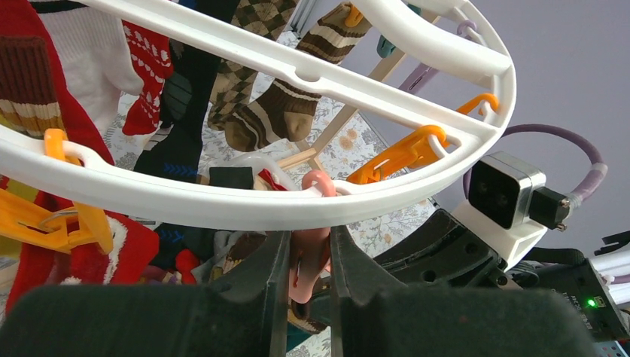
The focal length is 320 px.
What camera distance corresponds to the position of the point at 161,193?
0.299 ft

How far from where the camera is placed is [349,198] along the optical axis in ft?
0.326

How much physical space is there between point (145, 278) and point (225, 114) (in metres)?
0.254

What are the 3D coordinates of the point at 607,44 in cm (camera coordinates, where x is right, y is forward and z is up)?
(49.3, 54.1, 22.7)

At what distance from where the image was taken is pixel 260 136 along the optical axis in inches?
19.16

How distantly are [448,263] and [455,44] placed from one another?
0.139 metres

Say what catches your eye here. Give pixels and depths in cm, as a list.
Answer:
- pink clip [308,257]: 12.7 cm

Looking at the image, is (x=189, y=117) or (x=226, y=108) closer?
(x=189, y=117)

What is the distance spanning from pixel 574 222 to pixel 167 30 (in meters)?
0.853

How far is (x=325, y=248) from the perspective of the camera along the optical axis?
0.408 ft

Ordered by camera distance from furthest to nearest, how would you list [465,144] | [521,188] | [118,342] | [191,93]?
[191,93], [521,188], [465,144], [118,342]

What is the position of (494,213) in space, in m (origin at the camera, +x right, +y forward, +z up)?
(0.126, 0.225, -0.025)

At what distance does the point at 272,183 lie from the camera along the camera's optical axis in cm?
54.7

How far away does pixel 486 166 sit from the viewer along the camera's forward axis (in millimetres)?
223

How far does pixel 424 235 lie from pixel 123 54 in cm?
35.7

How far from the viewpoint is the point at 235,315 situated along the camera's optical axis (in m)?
0.045

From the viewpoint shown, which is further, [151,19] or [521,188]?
[521,188]

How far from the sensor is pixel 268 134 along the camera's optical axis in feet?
1.581
